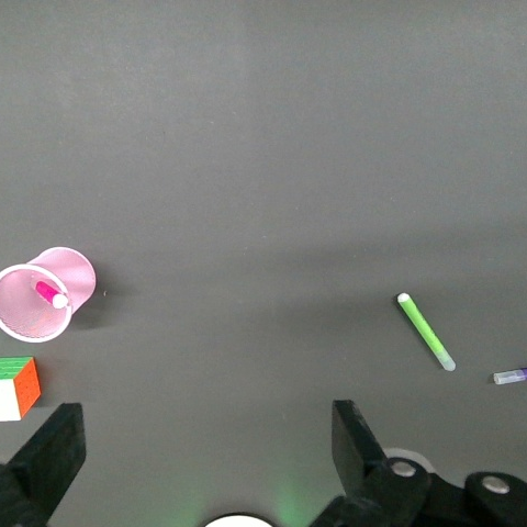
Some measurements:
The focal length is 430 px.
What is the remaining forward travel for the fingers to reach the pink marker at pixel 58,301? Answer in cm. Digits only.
27.9

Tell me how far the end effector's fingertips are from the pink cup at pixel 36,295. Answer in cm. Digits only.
43.4

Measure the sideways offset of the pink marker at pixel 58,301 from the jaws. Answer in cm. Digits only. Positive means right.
-17.5

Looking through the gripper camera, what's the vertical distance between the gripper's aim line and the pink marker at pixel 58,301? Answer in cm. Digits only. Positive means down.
-0.3

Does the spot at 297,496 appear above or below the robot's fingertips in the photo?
below

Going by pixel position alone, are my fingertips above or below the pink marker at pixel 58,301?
below

